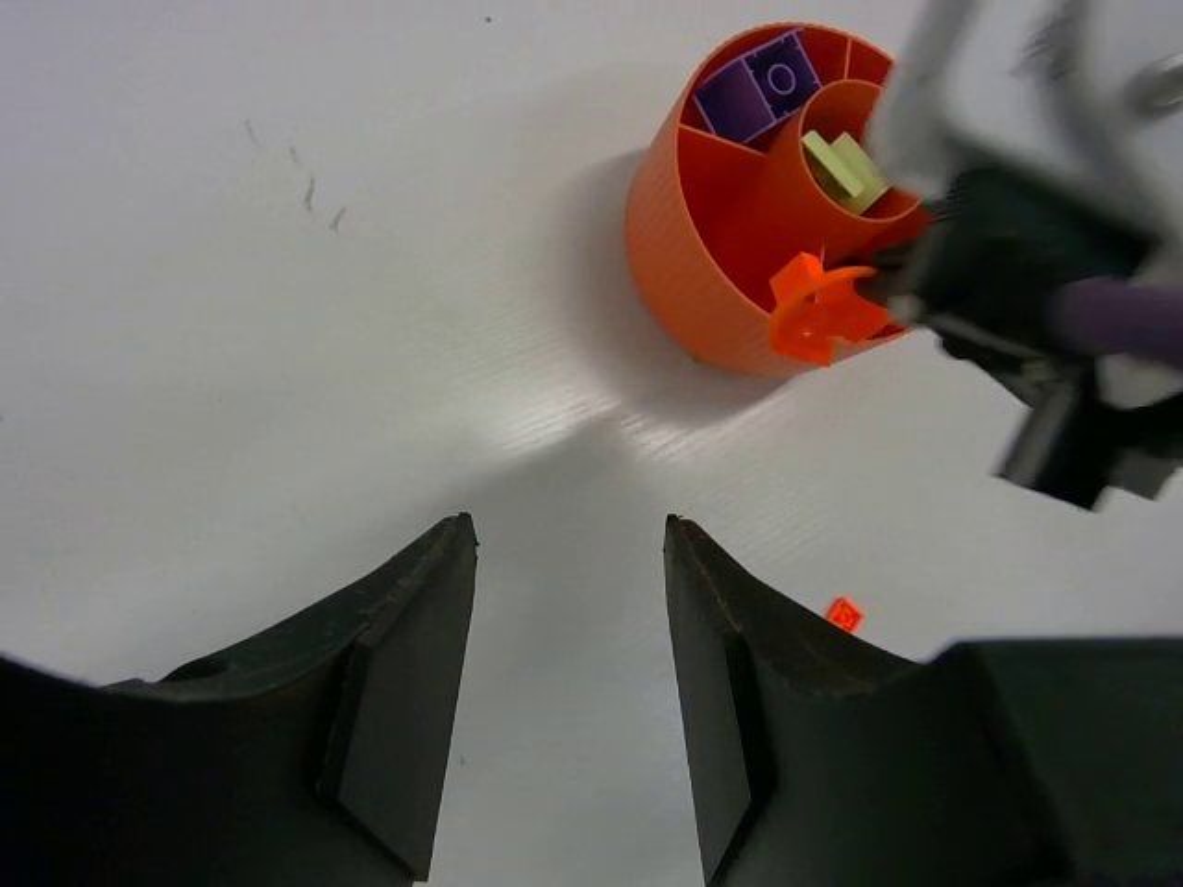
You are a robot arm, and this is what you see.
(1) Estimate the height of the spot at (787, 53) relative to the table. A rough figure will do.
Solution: 10 centimeters.
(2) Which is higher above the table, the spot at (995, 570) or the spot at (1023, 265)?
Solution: The spot at (1023, 265).
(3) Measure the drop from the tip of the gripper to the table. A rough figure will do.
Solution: 20 centimeters.
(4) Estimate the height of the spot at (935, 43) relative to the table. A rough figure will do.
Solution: 29 centimeters.
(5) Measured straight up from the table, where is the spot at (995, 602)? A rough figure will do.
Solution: 0 centimeters.
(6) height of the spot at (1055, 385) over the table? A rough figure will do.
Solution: 25 centimeters.
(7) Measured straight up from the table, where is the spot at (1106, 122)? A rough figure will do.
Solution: 30 centimeters.
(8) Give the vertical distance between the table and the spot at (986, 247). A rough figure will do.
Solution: 29 centimeters.
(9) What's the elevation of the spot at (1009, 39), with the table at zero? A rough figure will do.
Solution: 30 centimeters.
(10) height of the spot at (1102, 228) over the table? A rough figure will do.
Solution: 29 centimeters.
